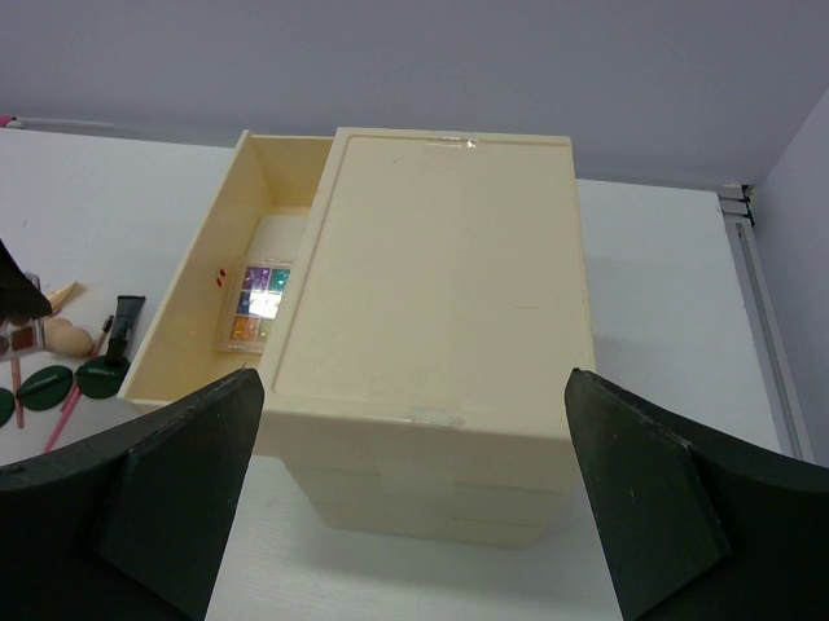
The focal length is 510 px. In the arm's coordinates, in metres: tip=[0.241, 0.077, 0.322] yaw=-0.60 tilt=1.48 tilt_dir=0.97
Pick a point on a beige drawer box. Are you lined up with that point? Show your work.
Beige drawer box: pixel (441, 325)
Going straight down, the gripper lands at: (425, 567)
Gap right in the picture ≈ 0.013 m
Gap up in the picture ≈ 0.080 m
Picture right, in the arm's axes = (cos(yaw), sin(yaw)) = (cos(-0.60), sin(-0.60)) = (0.825, -0.565)
Picture up, in the arm's axes = (-sin(yaw), cos(yaw)) = (0.565, 0.825)
Move = gap right × picture right + gap up × picture up = 0.013 × (0.825, -0.565) + 0.080 × (0.565, 0.825) = (0.056, 0.059) m
Target = tip + move = (0.241, 0.077) + (0.056, 0.059) = (0.297, 0.136) m
Distance to move = √(0.056² + 0.059²) = 0.081 m
Lined up (within 0.02 m)? 0.081 ≥ 0.02, so no
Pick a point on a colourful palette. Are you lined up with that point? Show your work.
Colourful palette: pixel (261, 304)
Going straight down, the gripper lands at: (425, 567)
Gap right in the picture ≈ -0.108 m
Gap up in the picture ≈ 0.135 m
Picture right, in the arm's axes = (cos(yaw), sin(yaw)) = (cos(-0.60), sin(-0.60)) = (0.825, -0.565)
Picture up, in the arm's axes = (-sin(yaw), cos(yaw)) = (0.565, 0.825)
Move = gap right × picture right + gap up × picture up = -0.108 × (0.825, -0.565) + 0.135 × (0.565, 0.825) = (-0.013, 0.172) m
Target = tip + move = (0.241, 0.077) + (-0.013, 0.172) = (0.228, 0.249) m
Distance to move = √((-0.013)² + 0.172²) = 0.172 m
Lined up (within 0.02 m)? 0.172 ≥ 0.02, so no
